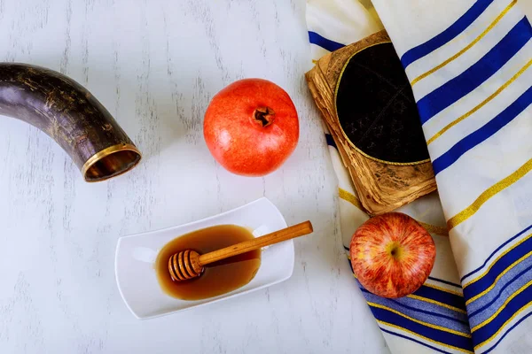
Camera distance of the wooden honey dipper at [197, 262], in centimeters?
Roughly 64.9 centimeters.

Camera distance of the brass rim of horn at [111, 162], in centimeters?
Roughly 67.4 centimeters.

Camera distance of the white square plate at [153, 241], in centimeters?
Roughly 65.2 centimeters.

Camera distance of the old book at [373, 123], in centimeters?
Roughly 68.9 centimeters.

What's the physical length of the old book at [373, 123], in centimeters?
Best guess, 15.9 centimeters.

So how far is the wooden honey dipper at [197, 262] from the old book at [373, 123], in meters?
Approximately 0.209 meters.

